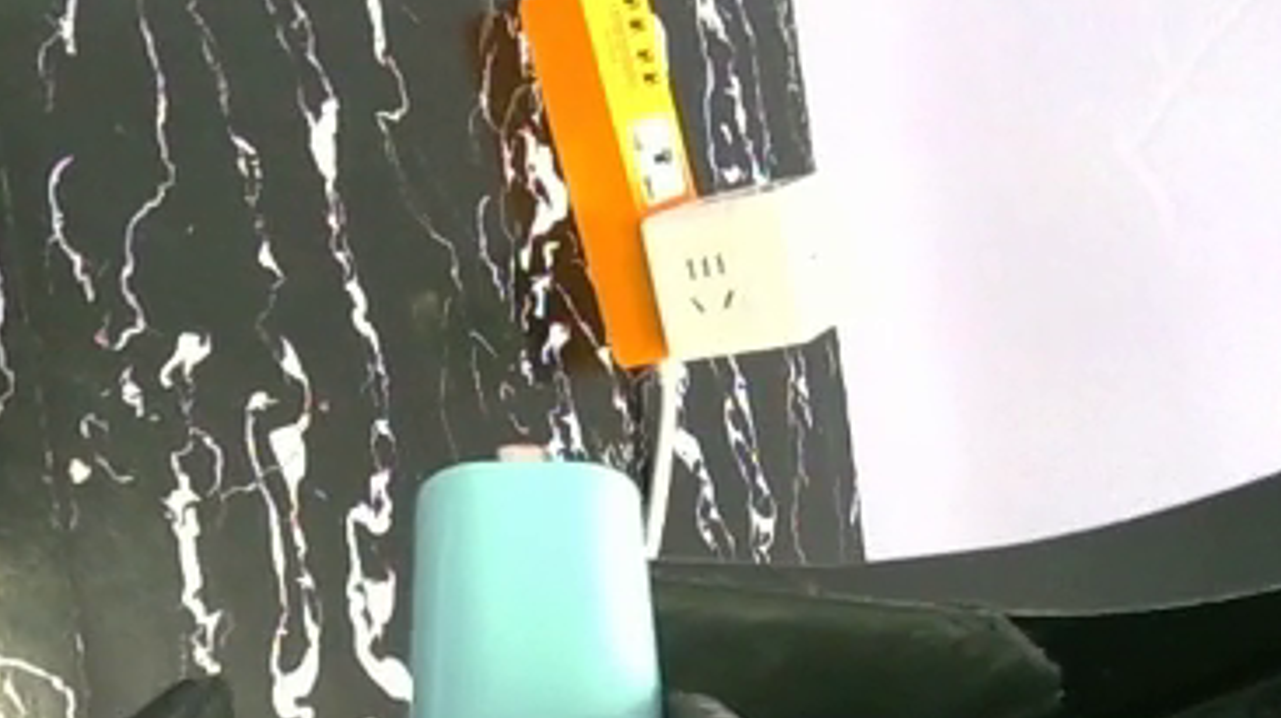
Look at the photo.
To grasp the white plug at pixel 743,257, the gripper must open about 69 millimetres.
Judging by eye, the white plug at pixel 743,257 is 526 millimetres from the camera.
